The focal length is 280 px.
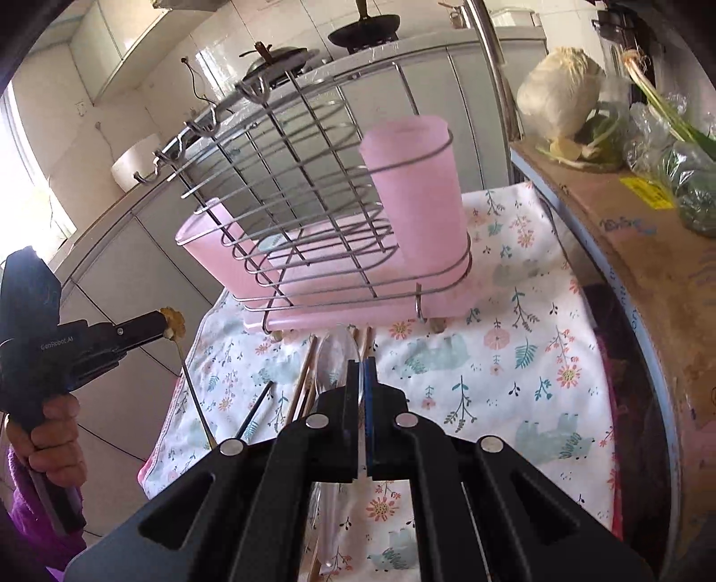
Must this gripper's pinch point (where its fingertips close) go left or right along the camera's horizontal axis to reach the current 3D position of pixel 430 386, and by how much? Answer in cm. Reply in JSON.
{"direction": "right", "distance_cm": 5.7}

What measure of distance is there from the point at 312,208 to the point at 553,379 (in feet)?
3.649

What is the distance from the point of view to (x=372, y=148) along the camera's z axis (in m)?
0.149

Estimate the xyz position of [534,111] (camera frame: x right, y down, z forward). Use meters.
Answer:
(0.251, -0.264, 0.269)

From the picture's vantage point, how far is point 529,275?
229 millimetres

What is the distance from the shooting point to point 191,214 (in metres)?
1.033

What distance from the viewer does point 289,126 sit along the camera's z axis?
2.813 feet

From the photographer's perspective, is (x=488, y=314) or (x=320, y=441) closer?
(x=320, y=441)

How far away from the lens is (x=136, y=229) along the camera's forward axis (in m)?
0.752

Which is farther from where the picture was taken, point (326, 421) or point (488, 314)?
point (488, 314)

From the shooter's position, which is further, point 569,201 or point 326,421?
point 569,201

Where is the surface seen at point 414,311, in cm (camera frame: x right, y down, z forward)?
(4.7, 1.4, 23.4)

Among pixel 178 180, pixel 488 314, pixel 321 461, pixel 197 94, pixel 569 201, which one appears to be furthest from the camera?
pixel 197 94

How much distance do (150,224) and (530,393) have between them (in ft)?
3.906

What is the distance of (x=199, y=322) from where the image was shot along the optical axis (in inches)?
39.74

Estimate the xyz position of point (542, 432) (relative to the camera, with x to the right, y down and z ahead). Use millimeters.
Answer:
(133, 100, 150)

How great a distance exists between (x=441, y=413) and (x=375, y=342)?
0.316 feet

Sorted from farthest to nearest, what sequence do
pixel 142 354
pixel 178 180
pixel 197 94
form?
pixel 197 94 → pixel 178 180 → pixel 142 354

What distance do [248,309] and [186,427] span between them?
183 millimetres

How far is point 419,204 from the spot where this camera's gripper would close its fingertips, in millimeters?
108

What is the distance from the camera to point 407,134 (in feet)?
0.482

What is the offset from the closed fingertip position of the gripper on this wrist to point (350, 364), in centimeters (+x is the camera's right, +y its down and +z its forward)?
(-0.5, -0.6, -1.1)

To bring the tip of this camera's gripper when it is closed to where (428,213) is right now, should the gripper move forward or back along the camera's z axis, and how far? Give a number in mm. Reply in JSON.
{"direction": "forward", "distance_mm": 42}

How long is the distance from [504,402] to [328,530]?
0.171 meters

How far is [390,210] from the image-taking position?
18.1cm

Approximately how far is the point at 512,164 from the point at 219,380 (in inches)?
24.88

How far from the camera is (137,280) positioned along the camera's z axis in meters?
0.748
